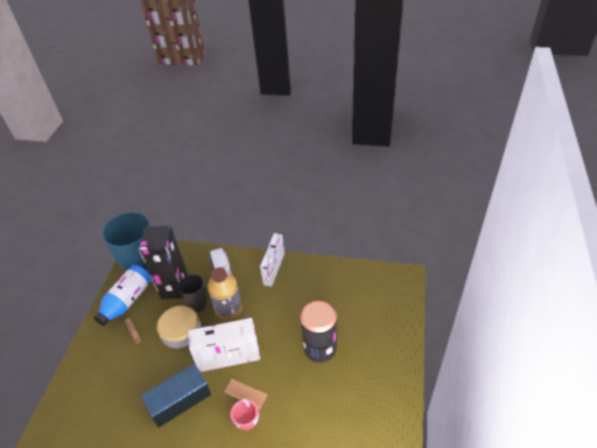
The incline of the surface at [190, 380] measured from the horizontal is 0°.
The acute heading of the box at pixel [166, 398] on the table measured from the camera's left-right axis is 34°.
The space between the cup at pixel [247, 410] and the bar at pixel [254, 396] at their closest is 1.1 centimeters.
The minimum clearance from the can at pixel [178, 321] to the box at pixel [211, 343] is 2.9 centimeters.
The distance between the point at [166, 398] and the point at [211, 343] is 12.3 centimeters.
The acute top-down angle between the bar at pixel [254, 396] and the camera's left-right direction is 25°.
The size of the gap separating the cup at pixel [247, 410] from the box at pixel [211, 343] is 9.3 centimeters.
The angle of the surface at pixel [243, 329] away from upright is 90°.
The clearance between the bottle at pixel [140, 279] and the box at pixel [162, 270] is 2.2 centimeters.
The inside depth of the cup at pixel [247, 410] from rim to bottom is 3.2 centimeters.
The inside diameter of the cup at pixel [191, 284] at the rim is 5.0 centimeters.
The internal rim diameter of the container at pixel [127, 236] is 10.1 centimeters.
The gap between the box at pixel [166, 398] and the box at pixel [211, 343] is 0.7 centimeters.
